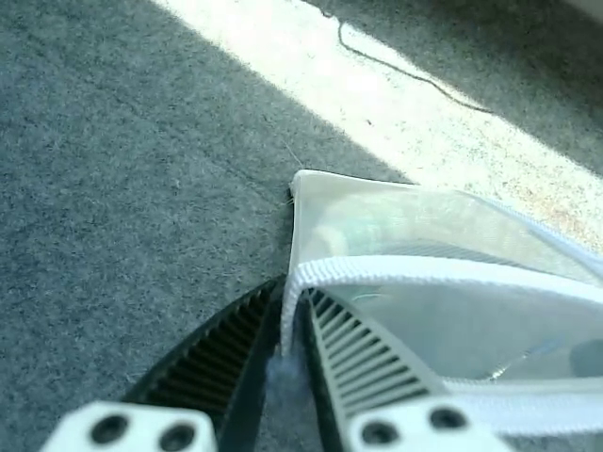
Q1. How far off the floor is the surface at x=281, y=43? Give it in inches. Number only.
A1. 0

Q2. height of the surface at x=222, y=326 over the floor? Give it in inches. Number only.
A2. 7

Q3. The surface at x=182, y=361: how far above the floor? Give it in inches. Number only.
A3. 8

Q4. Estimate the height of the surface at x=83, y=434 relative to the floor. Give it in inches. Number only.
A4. 8

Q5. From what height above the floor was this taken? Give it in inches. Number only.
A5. 12

